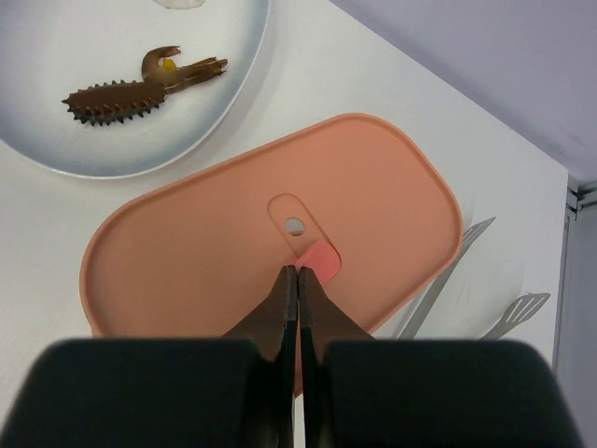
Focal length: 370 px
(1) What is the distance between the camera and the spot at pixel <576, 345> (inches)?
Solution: 18.0 inches.
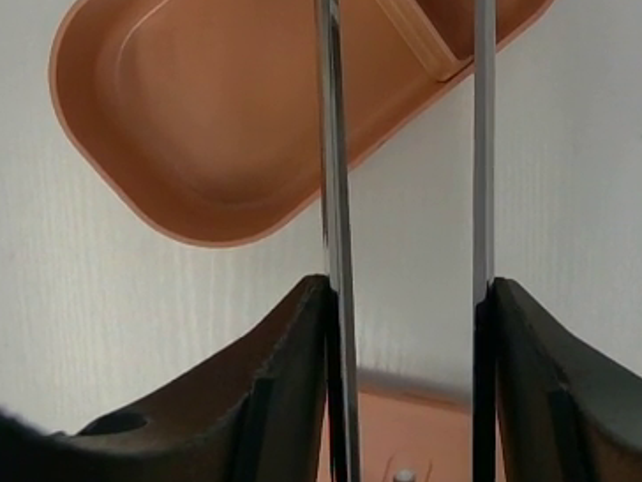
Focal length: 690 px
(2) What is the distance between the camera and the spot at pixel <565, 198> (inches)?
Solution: 11.3 inches.
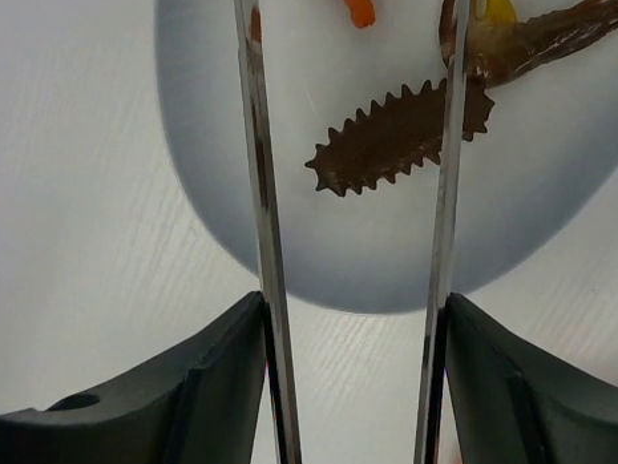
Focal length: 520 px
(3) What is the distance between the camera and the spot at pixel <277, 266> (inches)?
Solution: 8.9 inches.
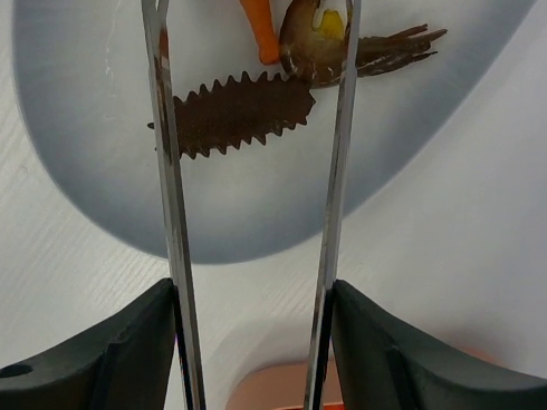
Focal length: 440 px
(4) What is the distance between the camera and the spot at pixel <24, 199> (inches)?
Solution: 8.8 inches.
